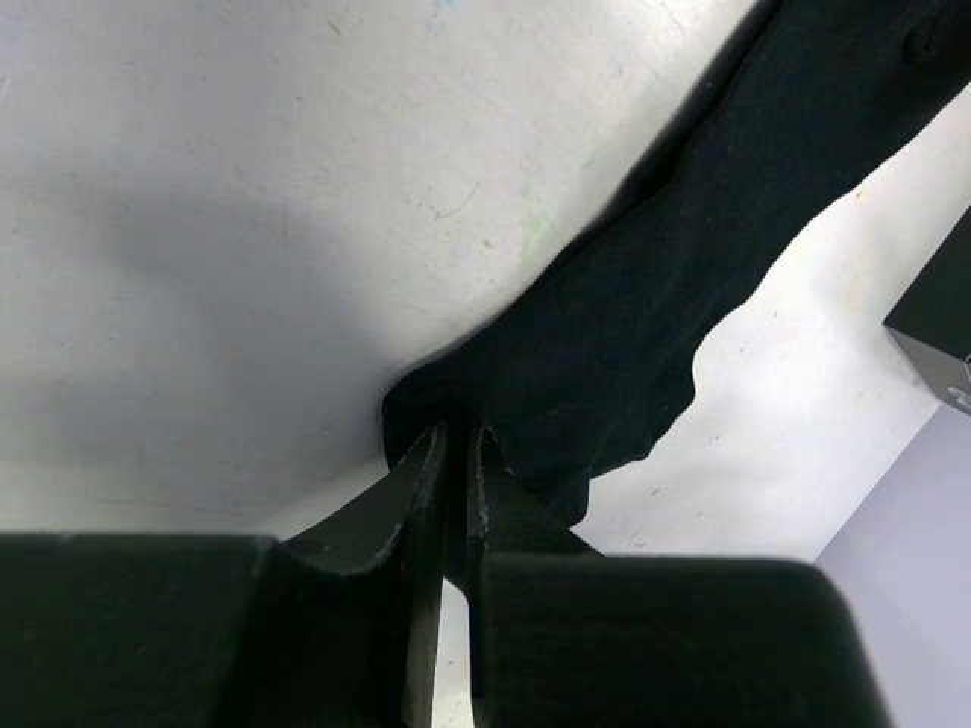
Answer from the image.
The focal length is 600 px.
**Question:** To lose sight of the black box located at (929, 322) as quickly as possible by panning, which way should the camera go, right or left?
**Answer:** Left

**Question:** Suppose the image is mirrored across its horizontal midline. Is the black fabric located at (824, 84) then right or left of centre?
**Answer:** Right

